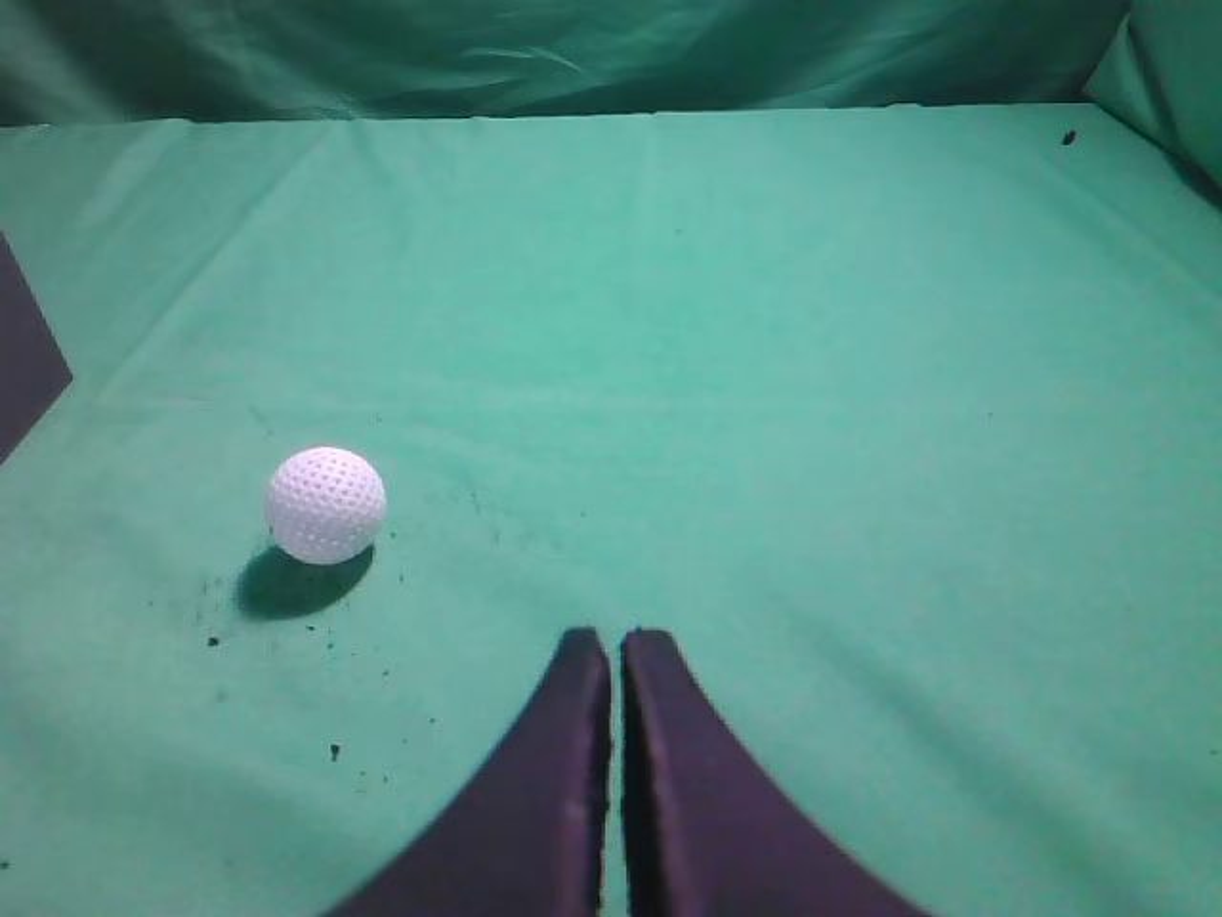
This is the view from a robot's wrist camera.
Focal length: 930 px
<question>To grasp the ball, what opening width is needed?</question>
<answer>3.8cm</answer>
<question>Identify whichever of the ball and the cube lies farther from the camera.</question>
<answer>the cube</answer>
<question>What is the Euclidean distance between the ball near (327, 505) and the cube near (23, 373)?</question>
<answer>18.9cm</answer>
